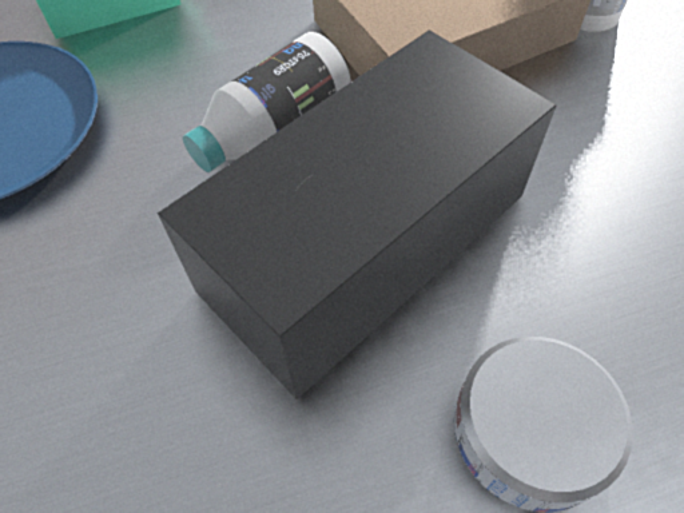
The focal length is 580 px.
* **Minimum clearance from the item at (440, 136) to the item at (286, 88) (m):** 0.044
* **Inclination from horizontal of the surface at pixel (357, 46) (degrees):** 90
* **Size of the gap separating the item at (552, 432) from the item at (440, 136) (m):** 0.060
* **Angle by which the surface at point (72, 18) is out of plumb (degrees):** 0
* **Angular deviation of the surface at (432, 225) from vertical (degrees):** 0
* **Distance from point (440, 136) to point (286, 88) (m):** 0.129
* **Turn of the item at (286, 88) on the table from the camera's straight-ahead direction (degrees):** 47
